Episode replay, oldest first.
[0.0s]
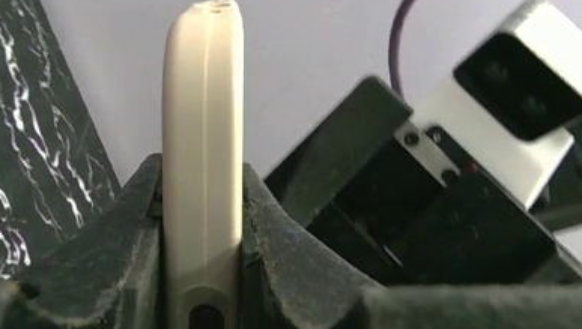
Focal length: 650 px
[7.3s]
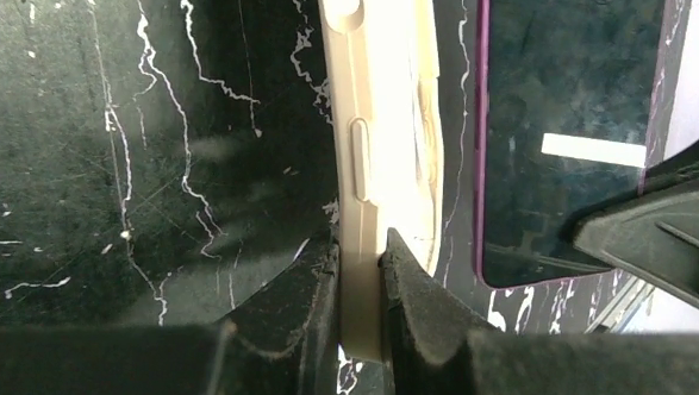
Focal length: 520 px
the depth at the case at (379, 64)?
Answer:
about 4.5 inches
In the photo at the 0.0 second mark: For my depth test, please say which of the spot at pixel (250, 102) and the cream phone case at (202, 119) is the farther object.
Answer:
the spot at pixel (250, 102)
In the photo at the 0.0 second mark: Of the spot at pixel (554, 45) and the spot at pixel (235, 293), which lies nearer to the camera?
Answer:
the spot at pixel (235, 293)
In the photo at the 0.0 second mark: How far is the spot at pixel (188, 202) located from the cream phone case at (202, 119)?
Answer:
about 0.5 inches
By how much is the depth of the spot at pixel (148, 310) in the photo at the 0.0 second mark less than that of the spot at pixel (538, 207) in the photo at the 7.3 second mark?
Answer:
4.7 inches
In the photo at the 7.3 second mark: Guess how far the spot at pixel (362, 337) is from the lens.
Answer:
about 4.8 inches
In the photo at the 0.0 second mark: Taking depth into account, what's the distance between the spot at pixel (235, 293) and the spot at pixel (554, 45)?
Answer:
about 7.1 inches
